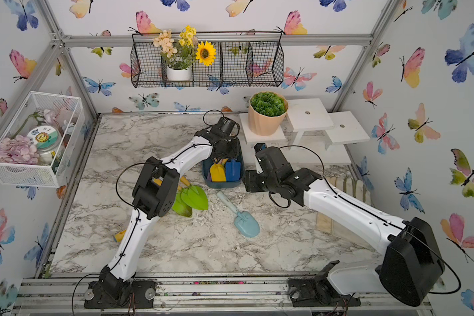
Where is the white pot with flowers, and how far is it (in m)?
(183, 49), 0.883 m
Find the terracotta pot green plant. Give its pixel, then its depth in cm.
(268, 110), 85.2 cm
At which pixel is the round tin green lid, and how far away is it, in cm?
(47, 139), 66.5 cm
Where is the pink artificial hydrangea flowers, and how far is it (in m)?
(19, 149), 0.609 m
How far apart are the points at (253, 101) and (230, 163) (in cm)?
26.7
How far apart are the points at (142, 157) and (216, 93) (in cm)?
45.1
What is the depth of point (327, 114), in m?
0.916
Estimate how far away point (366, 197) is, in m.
0.960
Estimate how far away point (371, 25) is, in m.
0.935
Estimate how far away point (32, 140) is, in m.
0.659
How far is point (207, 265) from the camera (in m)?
0.812
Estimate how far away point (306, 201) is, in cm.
57.0
